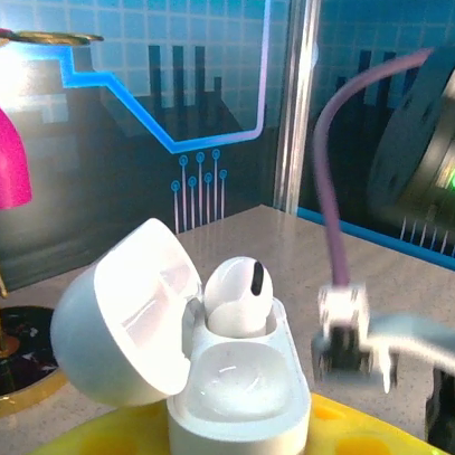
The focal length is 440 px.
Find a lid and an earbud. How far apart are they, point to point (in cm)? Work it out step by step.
Lid: at (115, 330), depth ≈ 5.2 cm
Earbud: at (239, 288), depth ≈ 8.8 cm
Gap across the image ≈ 1.6 cm
Depth gap = 8.8 − 5.2 = 3.6 cm
Total distance = √(gap across the image² + depth gap²) = √(1.6² + 3.6²) = 3.9 cm
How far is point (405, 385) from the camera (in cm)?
43.9
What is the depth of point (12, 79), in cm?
49.3
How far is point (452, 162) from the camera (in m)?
0.144
